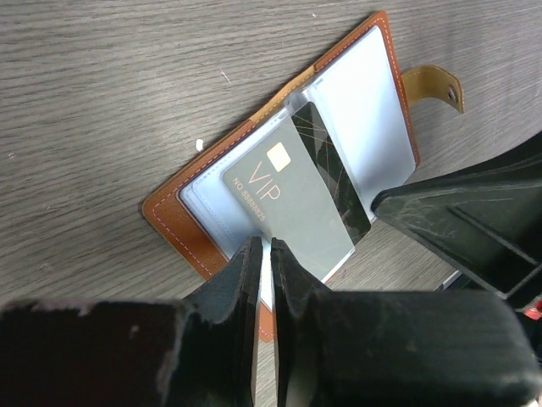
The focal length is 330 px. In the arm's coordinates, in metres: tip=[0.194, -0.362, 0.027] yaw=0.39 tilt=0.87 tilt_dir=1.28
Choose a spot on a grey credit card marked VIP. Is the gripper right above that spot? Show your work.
Grey credit card marked VIP: at (275, 181)
Going straight down, the gripper lands at: (247, 237)
Gap right in the image ≈ 0.008 m
Gap up in the image ≈ 0.028 m
Image right, in the arm's axes = (cos(yaw), sin(yaw)) = (cos(0.39), sin(0.39)) = (0.925, 0.380)
Image up, in the arm's axes = (-sin(yaw), cos(yaw)) = (-0.380, 0.925)
Move = gap right × image right + gap up × image up = 0.008 × (0.925, 0.380) + 0.028 × (-0.380, 0.925) = (-0.003, 0.029) m
Goal = tip + move = (0.194, -0.362) + (-0.003, 0.029) = (0.191, -0.333) m
Length of the move = √((-0.003)² + 0.029²) = 0.029 m
Lined up (within 0.02 m)? 0.029 ≥ 0.02, so no
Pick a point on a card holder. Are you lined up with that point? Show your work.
Card holder: at (166, 212)
Going straight down, the gripper lands at: (247, 237)
Gap right in the image ≈ -0.040 m
Gap up in the image ≈ 0.020 m
Image right, in the arm's axes = (cos(yaw), sin(yaw)) = (cos(0.39), sin(0.39)) = (0.925, 0.380)
Image up, in the arm's axes = (-sin(yaw), cos(yaw)) = (-0.380, 0.925)
Move = gap right × image right + gap up × image up = -0.040 × (0.925, 0.380) + 0.020 × (-0.380, 0.925) = (-0.045, 0.003) m
Goal = tip + move = (0.194, -0.362) + (-0.045, 0.003) = (0.149, -0.359) m
Length of the move = √((-0.045)² + 0.003²) = 0.045 m
Lined up (within 0.02 m)? 0.045 ≥ 0.02, so no
